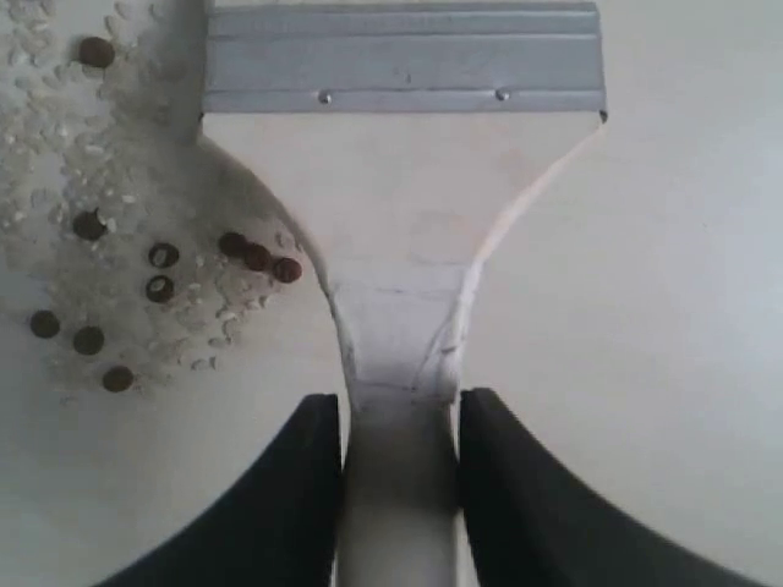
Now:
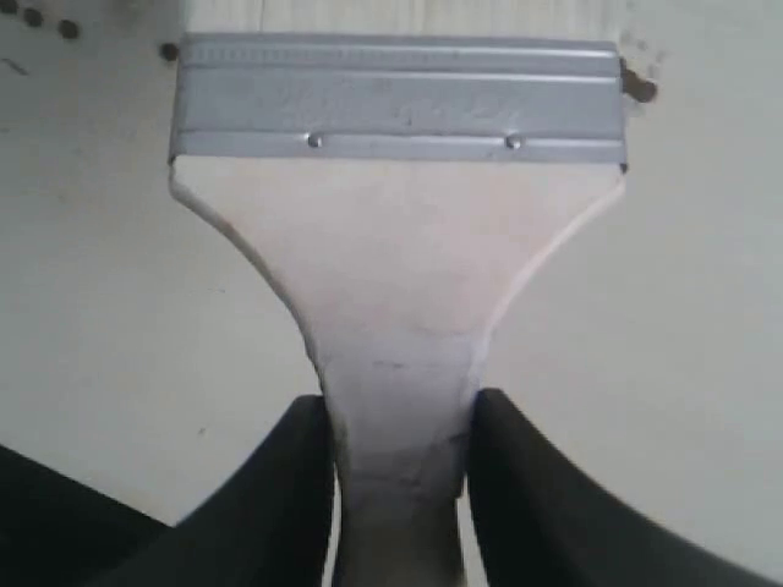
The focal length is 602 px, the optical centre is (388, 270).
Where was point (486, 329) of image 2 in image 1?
moved
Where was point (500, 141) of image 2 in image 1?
moved
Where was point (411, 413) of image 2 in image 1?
moved
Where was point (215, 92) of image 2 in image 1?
moved
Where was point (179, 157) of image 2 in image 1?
moved
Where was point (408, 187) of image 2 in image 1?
moved
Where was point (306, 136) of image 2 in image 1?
moved
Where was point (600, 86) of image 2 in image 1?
moved
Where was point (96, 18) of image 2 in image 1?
out of view
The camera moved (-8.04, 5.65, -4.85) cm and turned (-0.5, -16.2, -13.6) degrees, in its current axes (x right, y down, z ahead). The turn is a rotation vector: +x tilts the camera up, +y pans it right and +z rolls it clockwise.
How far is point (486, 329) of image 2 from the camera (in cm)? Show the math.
Match in image 1: it moved, so can't triangulate
Depth by eye: about 9.2 cm
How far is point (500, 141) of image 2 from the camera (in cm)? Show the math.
Match in image 1: it moved, so can't triangulate
Depth by eye: about 9.2 cm
